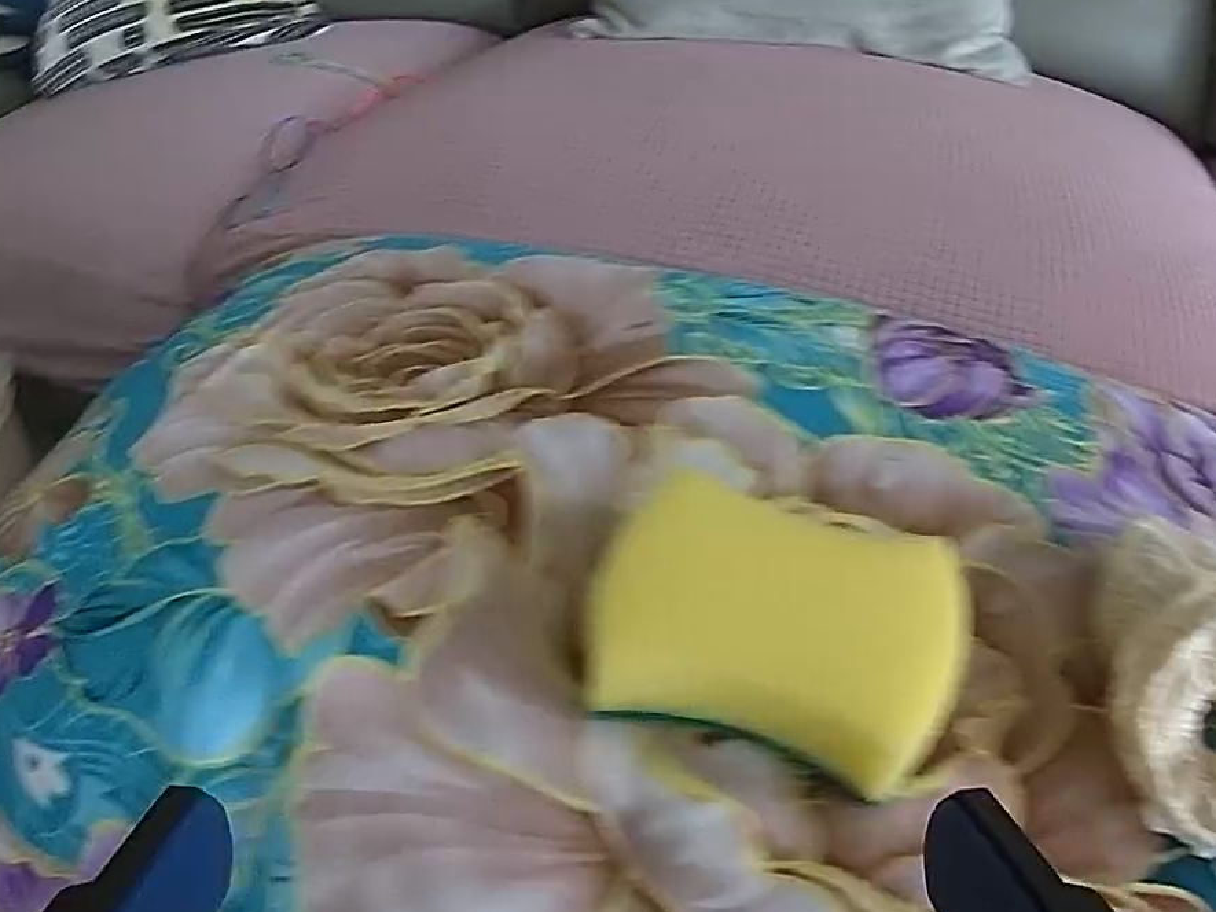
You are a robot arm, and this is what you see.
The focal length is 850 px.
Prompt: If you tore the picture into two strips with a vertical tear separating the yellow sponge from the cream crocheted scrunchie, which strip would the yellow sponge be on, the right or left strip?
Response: left

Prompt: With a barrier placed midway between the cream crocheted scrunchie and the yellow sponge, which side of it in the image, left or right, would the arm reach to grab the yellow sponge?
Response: left

